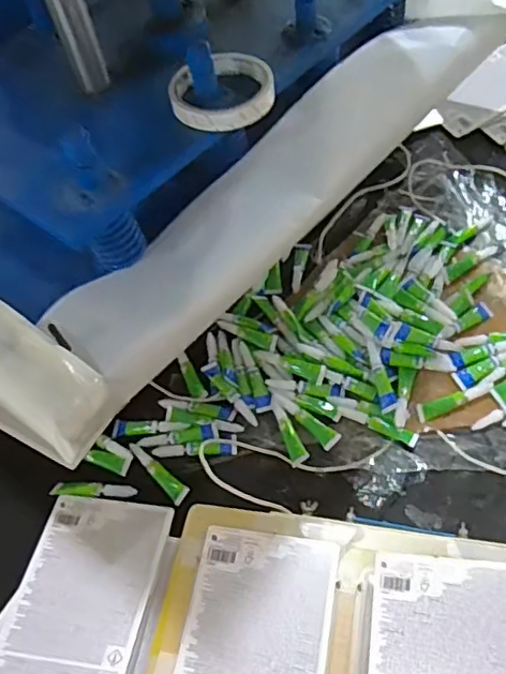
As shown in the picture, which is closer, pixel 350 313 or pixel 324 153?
pixel 324 153

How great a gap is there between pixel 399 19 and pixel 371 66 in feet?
0.31

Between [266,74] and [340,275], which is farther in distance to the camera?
[340,275]

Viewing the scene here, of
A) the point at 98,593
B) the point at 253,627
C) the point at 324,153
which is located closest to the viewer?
the point at 253,627

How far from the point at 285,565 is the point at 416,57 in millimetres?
525

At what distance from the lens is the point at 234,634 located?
0.47 meters

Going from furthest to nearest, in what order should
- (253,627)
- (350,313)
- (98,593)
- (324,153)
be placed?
1. (350,313)
2. (324,153)
3. (98,593)
4. (253,627)

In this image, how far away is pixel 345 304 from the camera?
659mm

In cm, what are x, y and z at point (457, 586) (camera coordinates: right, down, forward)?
(16.2, 19.9, 46.2)

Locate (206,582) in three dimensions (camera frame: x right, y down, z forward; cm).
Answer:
(-3.8, 20.3, 49.4)

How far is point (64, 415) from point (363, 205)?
0.47 metres

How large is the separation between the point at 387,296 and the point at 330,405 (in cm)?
14.1

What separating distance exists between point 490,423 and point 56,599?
1.412ft

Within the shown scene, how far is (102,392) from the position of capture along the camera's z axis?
48.7 cm

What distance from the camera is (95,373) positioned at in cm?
48.4

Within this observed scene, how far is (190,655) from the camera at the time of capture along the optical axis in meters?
0.47

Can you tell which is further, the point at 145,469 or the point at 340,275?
the point at 340,275

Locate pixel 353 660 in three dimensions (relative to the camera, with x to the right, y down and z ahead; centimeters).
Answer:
(7.7, 24.8, 44.7)

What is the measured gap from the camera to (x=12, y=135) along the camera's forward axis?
56.8 centimetres

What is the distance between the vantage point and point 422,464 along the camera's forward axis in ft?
1.85

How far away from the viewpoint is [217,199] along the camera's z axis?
1.815 ft

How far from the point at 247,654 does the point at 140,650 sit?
0.09 metres

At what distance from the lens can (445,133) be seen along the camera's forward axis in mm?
828
